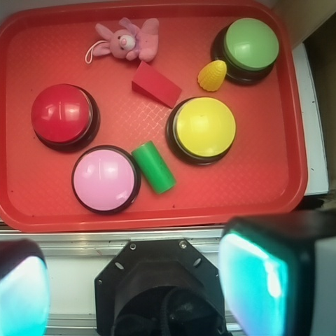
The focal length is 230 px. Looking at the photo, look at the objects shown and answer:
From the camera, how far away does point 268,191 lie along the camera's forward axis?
0.319 m

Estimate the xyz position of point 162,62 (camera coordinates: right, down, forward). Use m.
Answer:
(-0.006, -0.140, 0.308)

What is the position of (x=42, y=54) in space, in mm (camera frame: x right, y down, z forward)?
(-171, -158, 293)

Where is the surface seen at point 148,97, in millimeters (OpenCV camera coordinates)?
(-25, -93, 304)

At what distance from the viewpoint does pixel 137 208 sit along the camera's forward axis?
0.295 m

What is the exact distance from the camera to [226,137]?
287 millimetres

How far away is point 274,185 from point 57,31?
363mm

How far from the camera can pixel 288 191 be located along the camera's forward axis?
0.320 metres

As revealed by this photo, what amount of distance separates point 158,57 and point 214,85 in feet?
0.277

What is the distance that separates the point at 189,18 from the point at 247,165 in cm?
21.6

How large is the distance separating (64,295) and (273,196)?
30.9 centimetres

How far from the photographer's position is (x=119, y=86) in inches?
11.86

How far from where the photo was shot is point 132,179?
27.4 cm

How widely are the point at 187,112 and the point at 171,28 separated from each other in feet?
0.425

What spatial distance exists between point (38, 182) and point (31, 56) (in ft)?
0.576

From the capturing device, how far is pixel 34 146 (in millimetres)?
286

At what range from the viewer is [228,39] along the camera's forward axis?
0.289 metres

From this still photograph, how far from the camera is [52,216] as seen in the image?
0.284 metres
